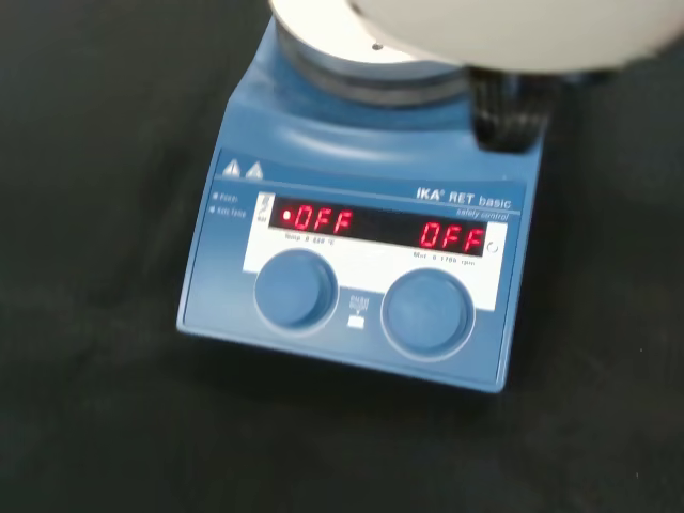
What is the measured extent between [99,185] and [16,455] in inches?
6.38

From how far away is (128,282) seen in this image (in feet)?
1.195

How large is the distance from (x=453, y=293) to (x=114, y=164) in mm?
237

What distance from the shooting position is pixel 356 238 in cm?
31.3

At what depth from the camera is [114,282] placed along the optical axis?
36.5 cm

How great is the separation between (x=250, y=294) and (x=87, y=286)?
10.9 cm

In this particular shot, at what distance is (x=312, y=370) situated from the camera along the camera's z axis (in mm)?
324

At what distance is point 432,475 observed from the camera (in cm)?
29.3

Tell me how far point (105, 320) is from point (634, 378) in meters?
0.268

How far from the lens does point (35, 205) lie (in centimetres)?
40.1

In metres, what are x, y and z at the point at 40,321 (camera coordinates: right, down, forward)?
(-0.167, 0.035, 0.360)

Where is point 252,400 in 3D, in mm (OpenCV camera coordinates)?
(-45, 70, 321)

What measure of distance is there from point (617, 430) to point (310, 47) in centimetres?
22.7

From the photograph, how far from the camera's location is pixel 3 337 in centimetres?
35.8

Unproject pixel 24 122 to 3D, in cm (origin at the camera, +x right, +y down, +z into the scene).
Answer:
(-21.3, -9.0, 43.8)

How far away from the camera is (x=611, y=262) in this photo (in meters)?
0.330

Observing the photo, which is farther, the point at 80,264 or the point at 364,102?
the point at 80,264

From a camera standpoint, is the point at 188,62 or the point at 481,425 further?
the point at 188,62

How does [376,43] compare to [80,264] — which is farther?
[80,264]

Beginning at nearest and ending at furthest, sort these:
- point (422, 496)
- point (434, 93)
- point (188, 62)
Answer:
point (422, 496), point (434, 93), point (188, 62)

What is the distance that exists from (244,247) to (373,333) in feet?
0.257

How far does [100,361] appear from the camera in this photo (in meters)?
0.342

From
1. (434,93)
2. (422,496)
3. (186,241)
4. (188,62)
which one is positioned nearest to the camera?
(422,496)
